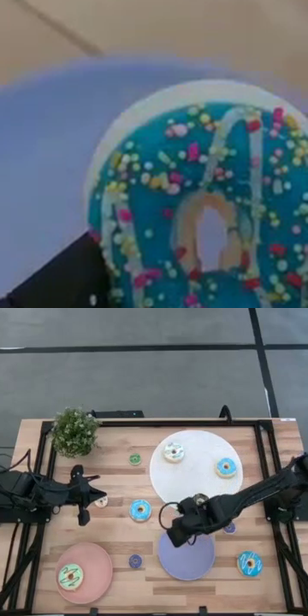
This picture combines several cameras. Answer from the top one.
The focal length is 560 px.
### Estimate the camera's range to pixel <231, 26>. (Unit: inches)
About 6.8 inches

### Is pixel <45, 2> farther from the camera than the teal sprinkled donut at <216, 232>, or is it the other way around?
Pixel <45, 2>

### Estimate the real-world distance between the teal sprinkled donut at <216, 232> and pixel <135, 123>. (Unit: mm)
About 22 millimeters

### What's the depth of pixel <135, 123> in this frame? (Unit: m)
About 0.095 meters

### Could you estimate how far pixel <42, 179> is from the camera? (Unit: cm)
About 18.5 centimeters

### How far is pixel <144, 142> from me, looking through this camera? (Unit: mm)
About 91 millimeters

